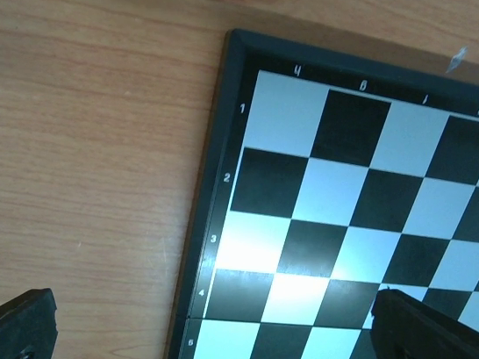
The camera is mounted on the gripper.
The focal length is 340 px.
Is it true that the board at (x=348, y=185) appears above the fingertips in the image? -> Yes
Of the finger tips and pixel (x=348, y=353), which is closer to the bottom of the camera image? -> Pixel (x=348, y=353)
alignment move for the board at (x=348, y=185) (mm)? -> Right 66 mm, then up 2 mm
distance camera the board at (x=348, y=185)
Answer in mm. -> 167 mm
